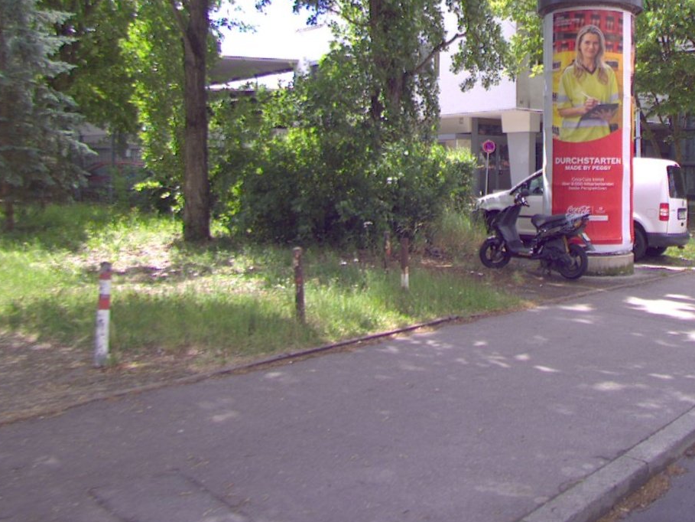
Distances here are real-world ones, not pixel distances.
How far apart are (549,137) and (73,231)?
28.6 feet

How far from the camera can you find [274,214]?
516 inches

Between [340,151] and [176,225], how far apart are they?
313 cm

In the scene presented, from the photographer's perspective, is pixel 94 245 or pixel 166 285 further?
pixel 94 245

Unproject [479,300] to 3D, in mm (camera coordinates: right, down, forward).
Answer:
(1380, 399, 7893)

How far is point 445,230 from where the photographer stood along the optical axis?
505 inches

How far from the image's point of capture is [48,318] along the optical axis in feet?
22.9

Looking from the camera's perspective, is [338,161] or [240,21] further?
[240,21]

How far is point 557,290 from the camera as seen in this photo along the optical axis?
897cm

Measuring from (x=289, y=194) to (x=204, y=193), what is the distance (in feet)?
5.98

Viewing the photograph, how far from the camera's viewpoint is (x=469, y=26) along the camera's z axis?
1372cm

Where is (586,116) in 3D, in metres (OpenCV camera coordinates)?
(3.49, -2.00, 10.58)

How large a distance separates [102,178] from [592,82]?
53.2 ft

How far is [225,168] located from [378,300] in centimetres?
739

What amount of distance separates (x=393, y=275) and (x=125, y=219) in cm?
860

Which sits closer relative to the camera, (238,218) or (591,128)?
(591,128)

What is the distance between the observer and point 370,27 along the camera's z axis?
12657 millimetres

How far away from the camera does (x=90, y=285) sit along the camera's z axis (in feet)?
27.4

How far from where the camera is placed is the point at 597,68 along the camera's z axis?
34.2 ft

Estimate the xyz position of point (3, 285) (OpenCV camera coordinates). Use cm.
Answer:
(-356, 21, 874)

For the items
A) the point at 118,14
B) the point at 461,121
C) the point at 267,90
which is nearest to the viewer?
the point at 267,90

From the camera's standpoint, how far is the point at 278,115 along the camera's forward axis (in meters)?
14.3

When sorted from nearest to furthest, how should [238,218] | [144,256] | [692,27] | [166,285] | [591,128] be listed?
[166,285], [591,128], [144,256], [238,218], [692,27]
